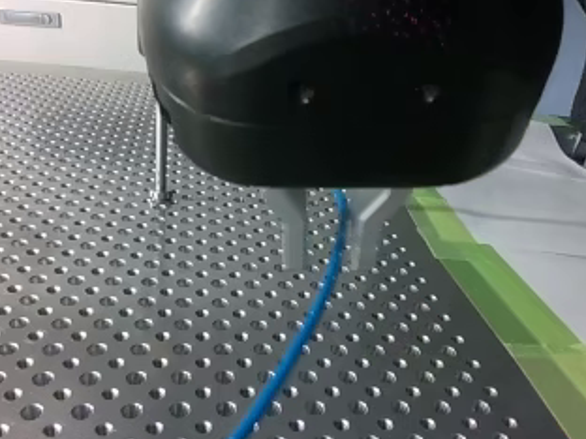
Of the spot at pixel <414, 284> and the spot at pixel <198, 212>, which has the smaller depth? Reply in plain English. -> Checking the spot at pixel <414, 284> against the spot at pixel <198, 212>, the one with less depth is the spot at pixel <414, 284>.
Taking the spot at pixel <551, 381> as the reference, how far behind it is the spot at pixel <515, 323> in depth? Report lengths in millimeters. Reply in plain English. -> In this image, the spot at pixel <515, 323> is behind the spot at pixel <551, 381> by roughly 45 millimetres.
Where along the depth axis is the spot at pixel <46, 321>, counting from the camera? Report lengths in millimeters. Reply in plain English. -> In this image, the depth of the spot at pixel <46, 321> is roughly 285 millimetres.
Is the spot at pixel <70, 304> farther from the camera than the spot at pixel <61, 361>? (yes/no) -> yes
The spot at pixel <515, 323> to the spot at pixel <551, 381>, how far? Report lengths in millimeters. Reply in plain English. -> The distance of the spot at pixel <515, 323> from the spot at pixel <551, 381> is about 50 millimetres.
